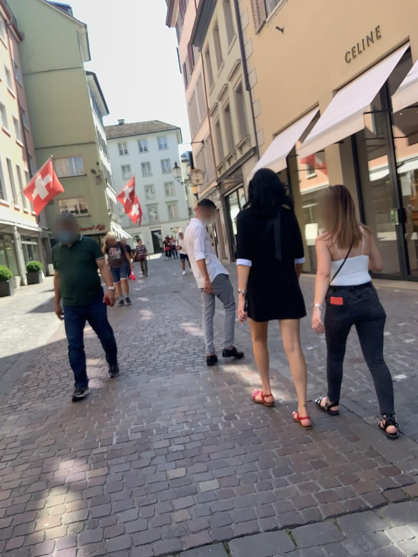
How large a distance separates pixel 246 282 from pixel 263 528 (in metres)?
1.45

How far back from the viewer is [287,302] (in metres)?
3.11

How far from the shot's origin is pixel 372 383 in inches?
139

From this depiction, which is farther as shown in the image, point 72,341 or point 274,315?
point 72,341

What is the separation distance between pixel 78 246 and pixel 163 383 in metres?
1.51

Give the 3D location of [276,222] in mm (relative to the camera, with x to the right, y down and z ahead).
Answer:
(436, -359, 3055)

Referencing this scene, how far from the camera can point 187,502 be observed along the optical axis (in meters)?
2.30

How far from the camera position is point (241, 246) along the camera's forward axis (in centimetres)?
304

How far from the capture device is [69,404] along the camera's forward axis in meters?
4.01

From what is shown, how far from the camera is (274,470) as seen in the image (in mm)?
2527

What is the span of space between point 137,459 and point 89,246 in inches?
86.7

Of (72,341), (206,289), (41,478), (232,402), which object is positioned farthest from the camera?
(206,289)

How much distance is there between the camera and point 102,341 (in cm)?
462

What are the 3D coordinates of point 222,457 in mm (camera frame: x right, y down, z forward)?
(72, 1057, 2742)

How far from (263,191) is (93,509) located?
2.07m

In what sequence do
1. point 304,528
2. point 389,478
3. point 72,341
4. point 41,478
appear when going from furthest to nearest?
point 72,341, point 41,478, point 389,478, point 304,528

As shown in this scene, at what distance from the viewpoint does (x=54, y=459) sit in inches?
118

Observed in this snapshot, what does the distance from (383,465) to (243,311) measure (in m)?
1.21

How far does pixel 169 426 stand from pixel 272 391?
0.92 metres

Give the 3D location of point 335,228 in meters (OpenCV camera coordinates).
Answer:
(0.79, -0.30, 2.93)

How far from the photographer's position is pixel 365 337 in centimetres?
288

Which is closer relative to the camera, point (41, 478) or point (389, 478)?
point (389, 478)

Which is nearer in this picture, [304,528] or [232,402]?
[304,528]
